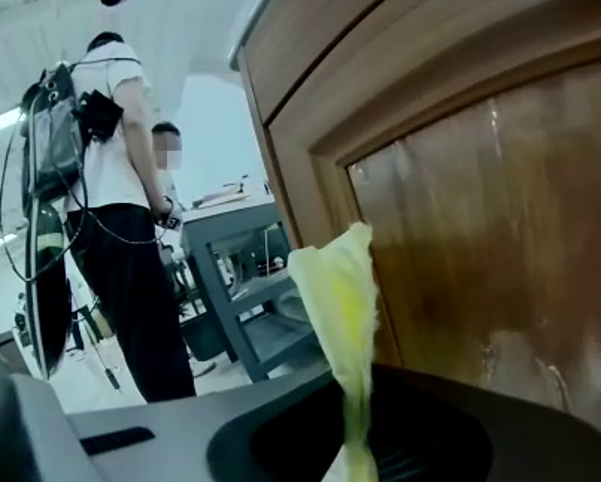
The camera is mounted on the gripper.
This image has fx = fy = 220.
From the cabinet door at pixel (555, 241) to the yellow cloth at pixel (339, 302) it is 7.5 centimeters.
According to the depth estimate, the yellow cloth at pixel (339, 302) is 7.7 centimeters from the camera.
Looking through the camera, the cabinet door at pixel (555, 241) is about 4.0 centimeters away.
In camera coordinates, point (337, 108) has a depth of 9.5 centimeters.
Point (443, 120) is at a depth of 6.2 centimeters.
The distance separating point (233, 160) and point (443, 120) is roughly 414.0 centimeters.
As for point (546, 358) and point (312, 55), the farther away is point (312, 55).
